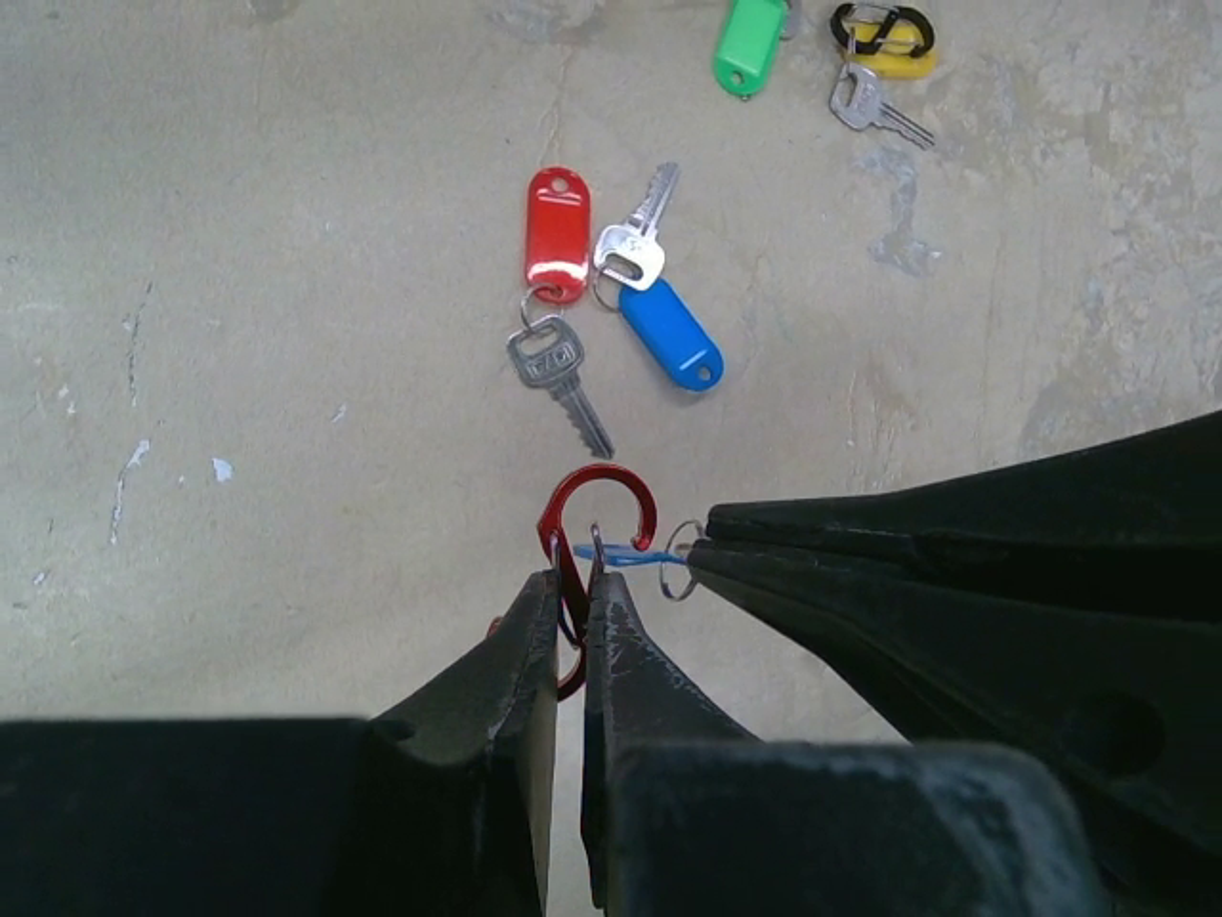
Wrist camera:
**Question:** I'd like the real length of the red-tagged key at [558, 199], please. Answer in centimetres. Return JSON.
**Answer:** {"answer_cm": 4.9}

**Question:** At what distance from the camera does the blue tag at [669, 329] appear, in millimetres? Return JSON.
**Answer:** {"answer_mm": 263}

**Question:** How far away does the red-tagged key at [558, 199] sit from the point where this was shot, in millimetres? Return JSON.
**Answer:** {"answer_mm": 256}

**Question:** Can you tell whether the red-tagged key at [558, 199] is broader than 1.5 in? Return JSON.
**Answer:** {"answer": false}

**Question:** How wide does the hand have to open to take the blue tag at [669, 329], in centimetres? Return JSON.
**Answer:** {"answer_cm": 2.0}

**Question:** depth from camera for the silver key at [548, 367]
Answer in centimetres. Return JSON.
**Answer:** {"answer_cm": 25.4}

